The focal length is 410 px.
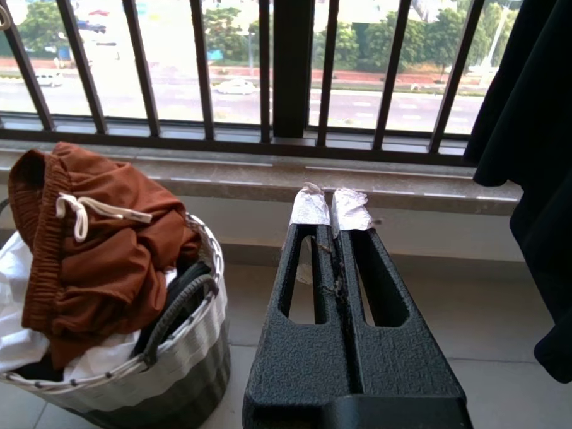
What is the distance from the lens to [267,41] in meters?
0.826

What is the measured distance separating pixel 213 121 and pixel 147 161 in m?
0.194

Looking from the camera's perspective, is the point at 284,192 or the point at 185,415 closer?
the point at 185,415

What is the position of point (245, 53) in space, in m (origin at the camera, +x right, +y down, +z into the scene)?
(-0.084, -0.338, 0.872)

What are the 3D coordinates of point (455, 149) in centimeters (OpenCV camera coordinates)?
(38.6, -14.7, 92.9)

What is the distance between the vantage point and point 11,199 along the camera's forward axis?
592 millimetres

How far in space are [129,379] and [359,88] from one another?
70.5 centimetres

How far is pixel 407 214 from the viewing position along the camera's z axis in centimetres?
96.4

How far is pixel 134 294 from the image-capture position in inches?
21.62

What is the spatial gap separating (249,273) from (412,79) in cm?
61.2

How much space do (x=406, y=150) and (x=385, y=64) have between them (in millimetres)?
195

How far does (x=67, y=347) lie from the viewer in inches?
21.37

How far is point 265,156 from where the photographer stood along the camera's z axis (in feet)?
3.195

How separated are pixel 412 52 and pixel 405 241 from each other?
17.44 inches

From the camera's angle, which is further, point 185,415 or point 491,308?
point 491,308

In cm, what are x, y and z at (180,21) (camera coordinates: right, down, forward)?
(-20.9, -38.2, 82.0)

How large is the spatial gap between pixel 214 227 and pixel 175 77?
36.0 cm

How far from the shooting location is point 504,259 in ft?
3.395

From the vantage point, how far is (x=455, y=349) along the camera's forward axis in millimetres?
929

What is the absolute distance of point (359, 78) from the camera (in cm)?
87.5
